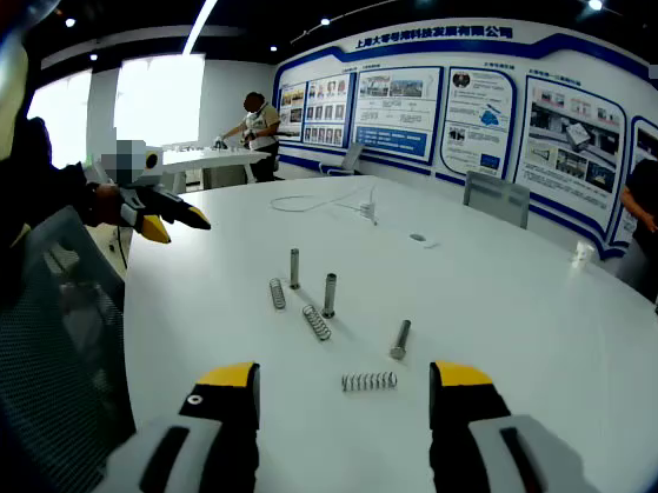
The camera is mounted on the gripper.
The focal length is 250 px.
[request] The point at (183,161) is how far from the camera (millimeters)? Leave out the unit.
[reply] 1900
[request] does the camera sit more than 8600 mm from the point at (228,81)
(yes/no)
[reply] No.
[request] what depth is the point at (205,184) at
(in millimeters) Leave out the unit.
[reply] 3547
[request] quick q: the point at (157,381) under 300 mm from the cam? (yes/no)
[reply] Yes.
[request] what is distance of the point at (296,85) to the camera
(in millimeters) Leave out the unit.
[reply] 3664
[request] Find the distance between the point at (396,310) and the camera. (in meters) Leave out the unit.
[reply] 0.32
